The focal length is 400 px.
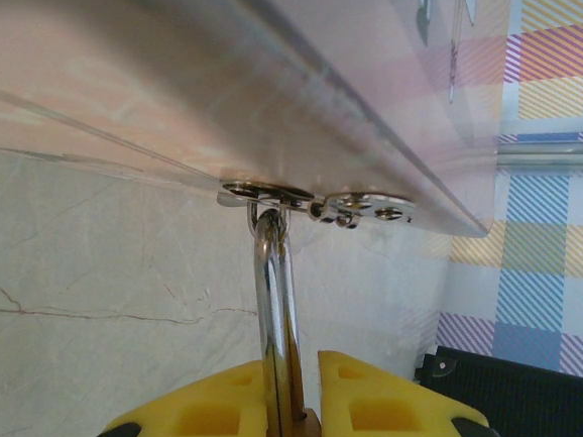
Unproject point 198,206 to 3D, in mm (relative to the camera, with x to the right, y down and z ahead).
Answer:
(-32, -4, 137)

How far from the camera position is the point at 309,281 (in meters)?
0.213

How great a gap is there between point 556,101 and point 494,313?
33.6cm

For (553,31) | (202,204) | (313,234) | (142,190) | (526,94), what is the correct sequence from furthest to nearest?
(526,94) → (553,31) → (313,234) → (202,204) → (142,190)

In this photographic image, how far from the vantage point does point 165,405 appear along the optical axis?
0.066m

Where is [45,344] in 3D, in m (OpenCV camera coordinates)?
(-0.060, 0.031, 0.095)

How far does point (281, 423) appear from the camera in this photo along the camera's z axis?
7.0cm

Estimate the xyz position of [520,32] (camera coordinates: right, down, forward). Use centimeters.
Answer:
(29.0, -23.4, 49.6)

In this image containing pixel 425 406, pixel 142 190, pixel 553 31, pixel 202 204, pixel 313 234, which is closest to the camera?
pixel 425 406

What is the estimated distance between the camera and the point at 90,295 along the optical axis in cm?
10.5

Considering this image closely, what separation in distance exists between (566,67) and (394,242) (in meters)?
0.398

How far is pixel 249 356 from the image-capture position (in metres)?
0.170

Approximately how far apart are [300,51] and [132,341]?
106 mm

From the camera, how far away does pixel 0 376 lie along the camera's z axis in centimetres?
8.7

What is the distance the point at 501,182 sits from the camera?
713mm

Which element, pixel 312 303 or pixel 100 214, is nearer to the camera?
pixel 100 214

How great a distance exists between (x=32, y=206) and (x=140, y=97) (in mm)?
61

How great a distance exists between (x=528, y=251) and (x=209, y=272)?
0.651 metres

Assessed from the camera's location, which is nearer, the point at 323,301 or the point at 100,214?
the point at 100,214

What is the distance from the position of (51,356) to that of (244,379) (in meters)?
0.054

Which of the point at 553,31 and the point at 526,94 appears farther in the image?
the point at 526,94

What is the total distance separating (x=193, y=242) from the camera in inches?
5.36

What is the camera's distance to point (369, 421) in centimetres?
7.1
